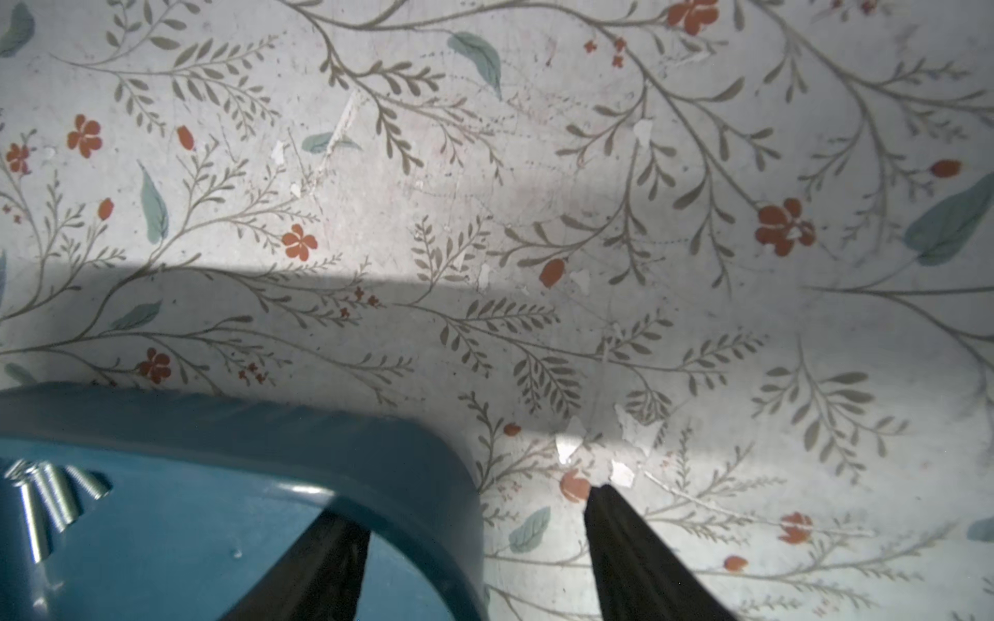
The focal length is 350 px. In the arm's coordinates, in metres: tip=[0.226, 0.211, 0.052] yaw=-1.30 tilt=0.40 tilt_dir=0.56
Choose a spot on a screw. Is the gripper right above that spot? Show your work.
Screw: at (88, 482)
Spot straight below the gripper: (500, 430)
Error right in the picture ≈ -0.185 m
Error up in the picture ≈ -0.031 m
Picture right, in the arm's axes = (cos(yaw), sin(yaw)) = (cos(-1.30), sin(-1.30)) = (0.267, -0.964)
Picture up, in the arm's axes = (-sin(yaw), cos(yaw)) = (0.964, 0.267)
Move = error right × picture right + error up × picture up = -0.185 × (0.267, -0.964) + (-0.031) × (0.964, 0.267) = (-0.079, 0.170) m
Goal = tip + move = (0.226, 0.211) + (-0.079, 0.170) = (0.147, 0.381) m
Length of the move = √((-0.079)² + 0.170²) = 0.187 m
Lined up (within 0.02 m)? 0.187 ≥ 0.02, so no
